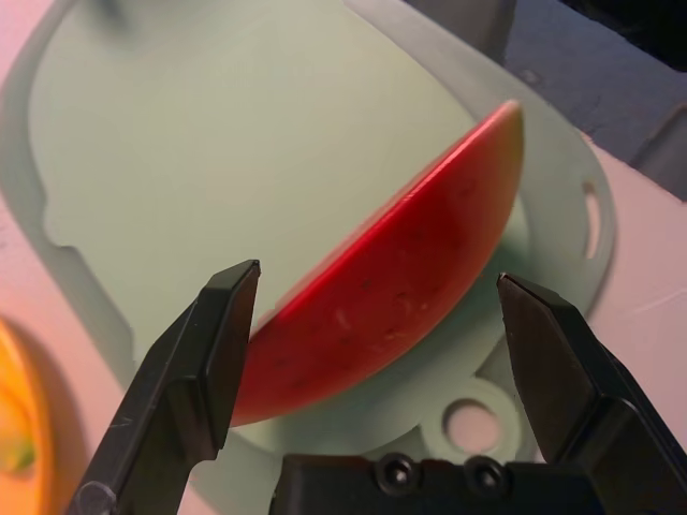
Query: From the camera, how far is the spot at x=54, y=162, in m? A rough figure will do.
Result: 0.25 metres
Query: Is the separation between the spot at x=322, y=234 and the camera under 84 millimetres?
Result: no
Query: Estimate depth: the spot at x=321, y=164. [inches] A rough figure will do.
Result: 7 inches
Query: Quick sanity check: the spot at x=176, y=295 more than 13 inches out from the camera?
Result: no
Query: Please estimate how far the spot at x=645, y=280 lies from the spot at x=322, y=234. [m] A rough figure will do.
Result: 0.12 metres
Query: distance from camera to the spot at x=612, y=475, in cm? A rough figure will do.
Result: 8 centimetres
